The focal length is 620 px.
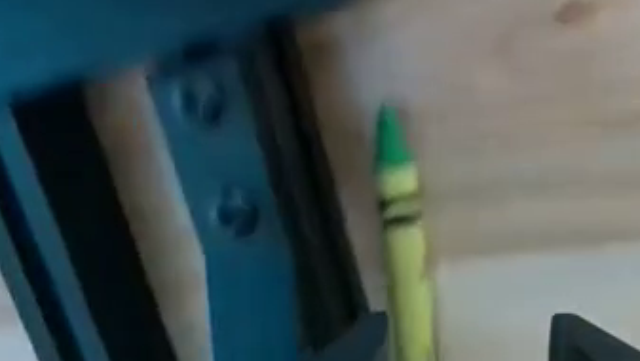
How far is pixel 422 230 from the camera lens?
0.128 m

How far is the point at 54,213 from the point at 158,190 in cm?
2.2

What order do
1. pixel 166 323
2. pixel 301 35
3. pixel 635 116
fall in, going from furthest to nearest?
pixel 166 323 > pixel 301 35 > pixel 635 116

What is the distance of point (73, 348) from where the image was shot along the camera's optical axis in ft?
0.490

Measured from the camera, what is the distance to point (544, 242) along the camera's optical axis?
0.119 m

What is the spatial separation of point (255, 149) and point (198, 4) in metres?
0.025

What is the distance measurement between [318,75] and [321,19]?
1.1 cm

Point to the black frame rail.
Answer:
(238, 251)

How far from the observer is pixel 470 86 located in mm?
118

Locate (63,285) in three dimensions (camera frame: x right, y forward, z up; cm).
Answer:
(-5.5, 14.2, -2.3)

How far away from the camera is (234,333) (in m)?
0.115

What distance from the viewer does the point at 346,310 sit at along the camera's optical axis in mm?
125

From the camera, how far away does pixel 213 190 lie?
0.372 ft

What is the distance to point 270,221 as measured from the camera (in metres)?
0.112

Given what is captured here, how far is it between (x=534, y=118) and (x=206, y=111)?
60 mm

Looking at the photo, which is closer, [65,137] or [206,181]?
[206,181]

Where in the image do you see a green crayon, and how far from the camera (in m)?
(409,301), 0.129 m

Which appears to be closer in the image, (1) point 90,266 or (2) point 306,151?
(2) point 306,151

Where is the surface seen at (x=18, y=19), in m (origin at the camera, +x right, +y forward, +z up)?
(-0.052, 0.120, 0.028)
